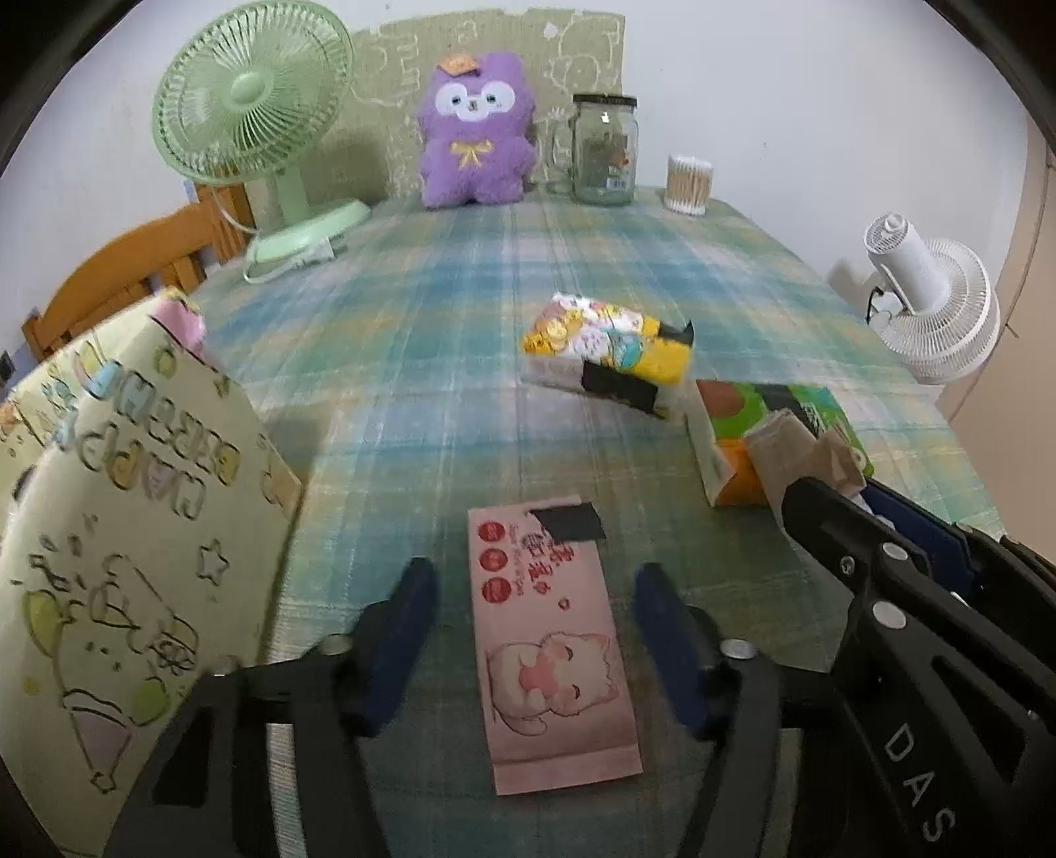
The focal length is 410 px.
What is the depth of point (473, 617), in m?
0.119
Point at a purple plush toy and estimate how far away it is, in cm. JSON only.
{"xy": [474, 117], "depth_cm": 32.5}
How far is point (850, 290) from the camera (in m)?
0.565
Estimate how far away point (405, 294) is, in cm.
25.5
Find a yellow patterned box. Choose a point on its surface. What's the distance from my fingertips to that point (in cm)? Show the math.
Where the fingertips would meet: pixel (531, 568), depth ≈ 13.1 cm
Yellow patterned box: pixel (585, 344), depth ≈ 16.7 cm
Forward = object depth − fingertip depth = 16.7 − 13.1 = 3.6 cm
Right of the fingertips ≈ 2.3 cm
Down from the fingertips ≈ -8.5 cm
Distance = √(forward² + right² + down²) = √(3.6² + 2.3² + (-8.5)²) = 9.5 cm
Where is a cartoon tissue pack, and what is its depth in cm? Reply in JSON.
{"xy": [555, 698], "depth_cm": 9.5}
